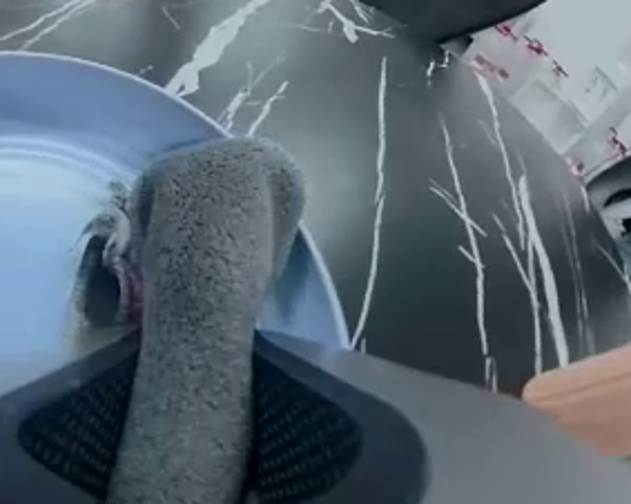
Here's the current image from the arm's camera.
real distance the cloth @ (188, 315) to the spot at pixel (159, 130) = 9 centimeters
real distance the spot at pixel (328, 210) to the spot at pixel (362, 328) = 6 centimeters
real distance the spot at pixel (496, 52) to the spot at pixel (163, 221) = 302 centimeters
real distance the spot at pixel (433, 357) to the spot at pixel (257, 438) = 12 centimeters
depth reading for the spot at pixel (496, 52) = 230 centimeters
